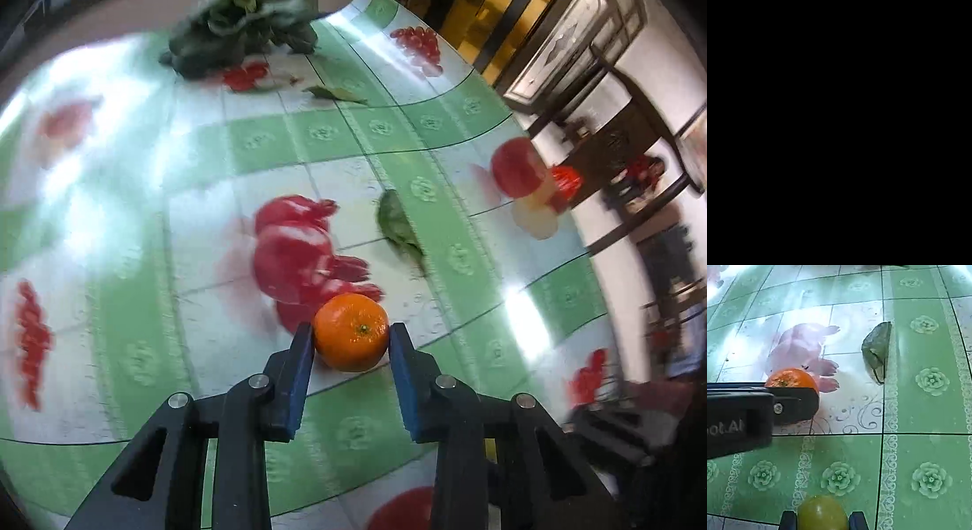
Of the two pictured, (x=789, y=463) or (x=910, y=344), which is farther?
(x=910, y=344)

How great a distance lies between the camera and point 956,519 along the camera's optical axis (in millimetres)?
120

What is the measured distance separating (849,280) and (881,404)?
161 millimetres

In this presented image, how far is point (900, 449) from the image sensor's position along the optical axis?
150mm

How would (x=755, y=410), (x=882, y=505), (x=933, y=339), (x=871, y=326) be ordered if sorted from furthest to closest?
1. (x=871, y=326)
2. (x=933, y=339)
3. (x=882, y=505)
4. (x=755, y=410)

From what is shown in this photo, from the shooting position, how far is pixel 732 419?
73mm

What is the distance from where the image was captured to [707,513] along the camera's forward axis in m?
0.151

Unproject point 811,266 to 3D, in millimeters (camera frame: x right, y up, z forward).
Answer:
(-31, 164, 303)

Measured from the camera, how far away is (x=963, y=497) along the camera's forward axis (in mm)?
125

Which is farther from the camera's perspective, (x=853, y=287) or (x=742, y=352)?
(x=853, y=287)

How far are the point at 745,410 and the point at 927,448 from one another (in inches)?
4.25

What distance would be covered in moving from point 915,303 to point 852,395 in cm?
11.1

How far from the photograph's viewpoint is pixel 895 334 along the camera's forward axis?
0.204m

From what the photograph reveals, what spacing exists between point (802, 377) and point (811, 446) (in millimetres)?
43

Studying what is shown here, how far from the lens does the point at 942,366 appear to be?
17.7cm

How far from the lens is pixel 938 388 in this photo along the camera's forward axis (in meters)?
0.168

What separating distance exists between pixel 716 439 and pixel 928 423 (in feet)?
0.405

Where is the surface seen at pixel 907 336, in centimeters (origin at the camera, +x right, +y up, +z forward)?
(5.3, 4.9, 20.0)

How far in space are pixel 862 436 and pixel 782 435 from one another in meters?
0.053

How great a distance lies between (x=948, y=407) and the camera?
159 millimetres

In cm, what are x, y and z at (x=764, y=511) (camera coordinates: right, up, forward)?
(-4.5, -6.7, 14.5)

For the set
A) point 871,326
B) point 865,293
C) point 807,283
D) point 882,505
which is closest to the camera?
point 882,505

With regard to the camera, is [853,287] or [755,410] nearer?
[755,410]
